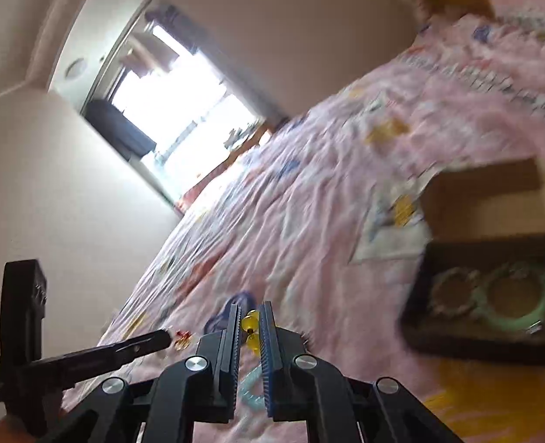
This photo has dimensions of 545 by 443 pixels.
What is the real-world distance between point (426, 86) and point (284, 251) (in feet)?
1.960

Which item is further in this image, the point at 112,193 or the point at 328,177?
the point at 112,193

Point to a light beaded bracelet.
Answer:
(455, 292)

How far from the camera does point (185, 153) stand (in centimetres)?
316.4

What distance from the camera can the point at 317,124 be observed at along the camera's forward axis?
1.064 meters

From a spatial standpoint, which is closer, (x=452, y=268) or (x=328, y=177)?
(x=452, y=268)

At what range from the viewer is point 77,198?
172.8 centimetres

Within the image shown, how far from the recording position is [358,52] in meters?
1.510

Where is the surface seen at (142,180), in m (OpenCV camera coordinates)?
(-1.206, -0.405, 2.294)

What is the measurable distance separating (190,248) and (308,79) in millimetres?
1538

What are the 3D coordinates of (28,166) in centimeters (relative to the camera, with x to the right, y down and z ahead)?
(-193.8, -50.9, 144.8)

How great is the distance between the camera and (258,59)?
1780 millimetres

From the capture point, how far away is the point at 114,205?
6.446 feet

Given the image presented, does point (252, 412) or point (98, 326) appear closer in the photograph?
point (252, 412)

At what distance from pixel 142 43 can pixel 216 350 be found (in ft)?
8.760

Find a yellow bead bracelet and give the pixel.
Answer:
(251,331)

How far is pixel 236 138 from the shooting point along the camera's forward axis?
2.436 m

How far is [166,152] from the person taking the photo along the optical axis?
3201 millimetres

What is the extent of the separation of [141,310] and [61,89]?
9.010 feet
